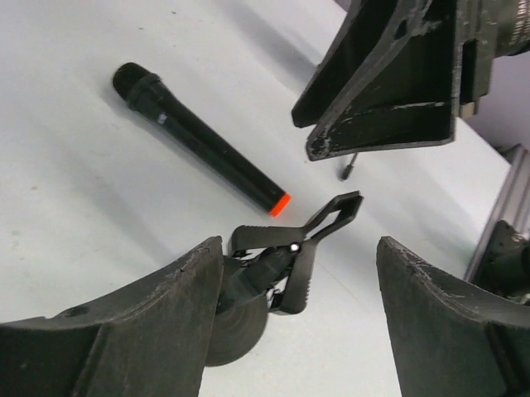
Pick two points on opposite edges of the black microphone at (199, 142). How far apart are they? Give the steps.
True size ~ 23.9 cm
Endpoints: (119, 69), (278, 214)
Apparent size = sqrt((278 - 119)**2 + (214 - 69)**2) = 215 px
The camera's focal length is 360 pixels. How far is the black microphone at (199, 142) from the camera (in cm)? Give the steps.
Distance = focal length * true size / apparent size = 360 * 23.9 / 215 = 40.0 cm
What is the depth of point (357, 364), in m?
0.40
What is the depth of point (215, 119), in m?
0.46
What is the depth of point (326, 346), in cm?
39.8
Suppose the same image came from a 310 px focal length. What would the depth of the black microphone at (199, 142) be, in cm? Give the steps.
Distance = focal length * true size / apparent size = 310 * 23.9 / 215 = 34.5 cm
